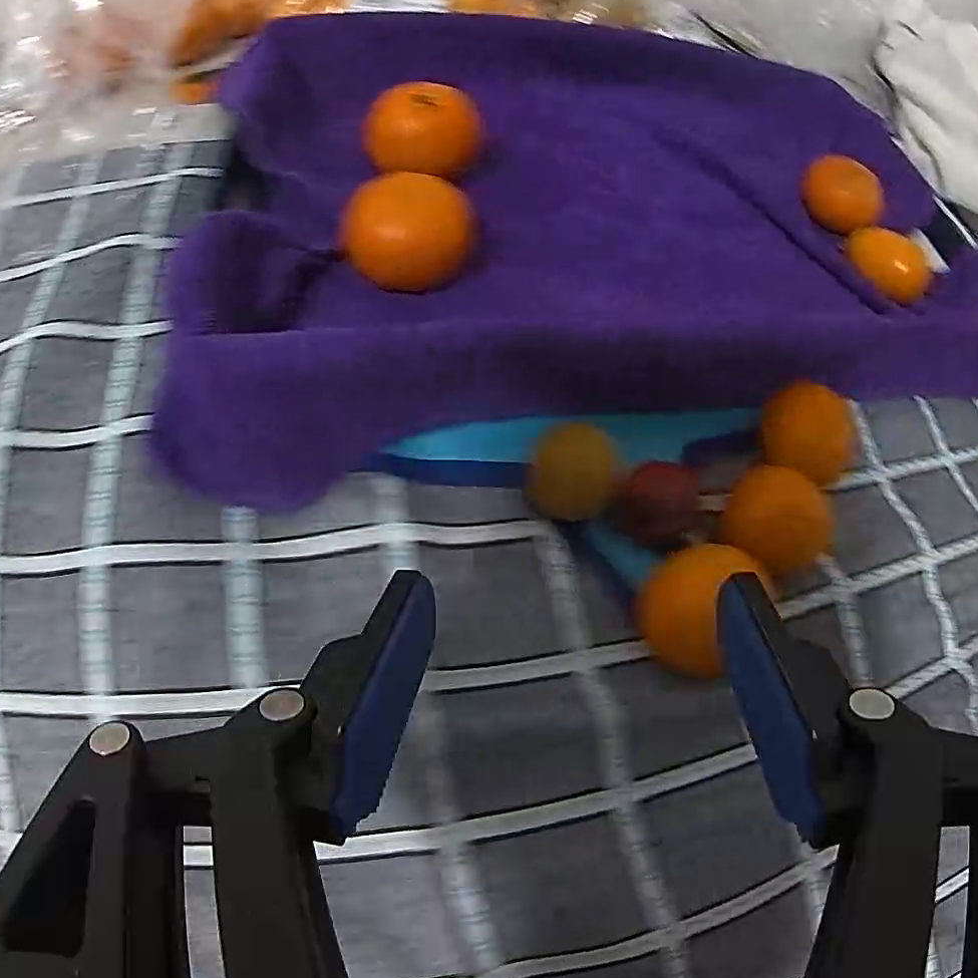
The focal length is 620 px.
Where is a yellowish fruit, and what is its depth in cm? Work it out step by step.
Location: (574, 471)
Opposite edges: (572, 422), (572, 522)
Apparent span = 522 - 422 = 100 px
Actual span ≈ 2.6 cm
Depth = focal length × actual span / apparent span = 620 × 2.6 / 100 = 16.1 cm
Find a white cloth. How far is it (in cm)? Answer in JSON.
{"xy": [968, 113], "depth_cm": 31.3}
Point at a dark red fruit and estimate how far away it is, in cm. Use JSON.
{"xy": [662, 502], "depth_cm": 16.2}
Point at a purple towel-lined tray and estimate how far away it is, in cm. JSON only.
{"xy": [587, 354], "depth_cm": 16.4}
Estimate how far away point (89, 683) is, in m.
0.108
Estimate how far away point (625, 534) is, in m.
0.168
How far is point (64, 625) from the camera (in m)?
0.112
